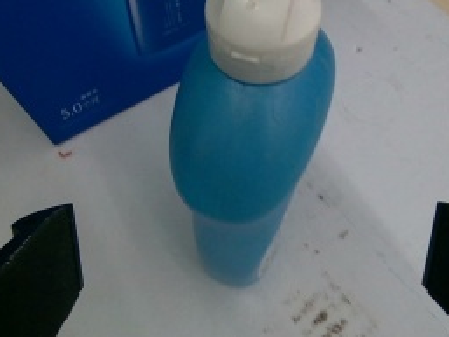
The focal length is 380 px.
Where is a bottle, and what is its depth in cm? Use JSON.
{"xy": [247, 138], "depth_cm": 11.7}
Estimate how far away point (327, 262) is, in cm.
26.2
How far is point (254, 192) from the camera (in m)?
0.126
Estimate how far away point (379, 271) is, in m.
0.257
